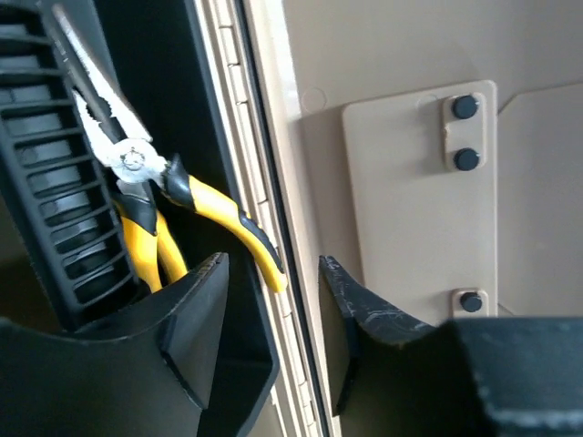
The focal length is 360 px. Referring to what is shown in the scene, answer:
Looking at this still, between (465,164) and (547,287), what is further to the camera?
(547,287)

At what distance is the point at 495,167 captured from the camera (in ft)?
0.665

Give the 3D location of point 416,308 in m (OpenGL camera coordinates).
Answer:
(0.090, -0.059, -0.242)

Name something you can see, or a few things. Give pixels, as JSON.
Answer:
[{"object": "pliers", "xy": [146, 196]}]

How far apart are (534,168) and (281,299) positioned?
175 millimetres

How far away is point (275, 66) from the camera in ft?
0.700

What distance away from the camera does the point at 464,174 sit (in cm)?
20.7

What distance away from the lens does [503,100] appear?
0.670 ft

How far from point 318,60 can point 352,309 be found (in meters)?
0.179

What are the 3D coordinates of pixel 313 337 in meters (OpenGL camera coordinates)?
(0.021, -0.083, -0.256)

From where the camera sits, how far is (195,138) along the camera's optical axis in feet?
0.607

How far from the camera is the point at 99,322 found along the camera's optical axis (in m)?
0.078

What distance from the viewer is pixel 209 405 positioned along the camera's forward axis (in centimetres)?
20.4

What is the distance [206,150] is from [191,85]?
0.107 ft

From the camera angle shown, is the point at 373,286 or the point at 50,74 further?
the point at 373,286

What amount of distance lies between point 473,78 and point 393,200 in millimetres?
82

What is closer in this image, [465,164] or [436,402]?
[436,402]

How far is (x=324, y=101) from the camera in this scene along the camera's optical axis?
22.7 cm
